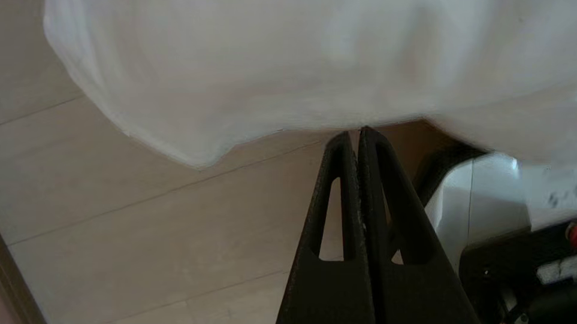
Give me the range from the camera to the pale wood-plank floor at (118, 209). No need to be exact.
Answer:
67 centimetres
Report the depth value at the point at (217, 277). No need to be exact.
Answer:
69 centimetres
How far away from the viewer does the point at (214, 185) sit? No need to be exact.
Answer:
65 centimetres
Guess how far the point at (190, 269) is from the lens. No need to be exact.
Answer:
69 centimetres
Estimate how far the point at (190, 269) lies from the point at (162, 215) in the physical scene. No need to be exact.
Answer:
11 centimetres
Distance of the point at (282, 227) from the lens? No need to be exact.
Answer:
66 centimetres
